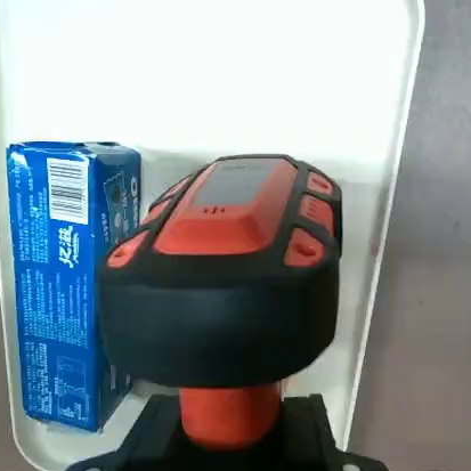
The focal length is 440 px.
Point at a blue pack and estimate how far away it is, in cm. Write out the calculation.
Position in the image: (67, 285)
Edges: (73, 141), (73, 427)
Size in the image = 427 - 141 = 286 px
Physical size ≈ 17.6 cm
Depth = focal length · physical size / size in the image = 440 · 17.6 / 286 = 27.1 cm
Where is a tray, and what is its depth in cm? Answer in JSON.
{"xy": [194, 67], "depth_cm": 26.0}
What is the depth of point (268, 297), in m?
0.083
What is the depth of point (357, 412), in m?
0.303
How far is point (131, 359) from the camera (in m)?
0.090
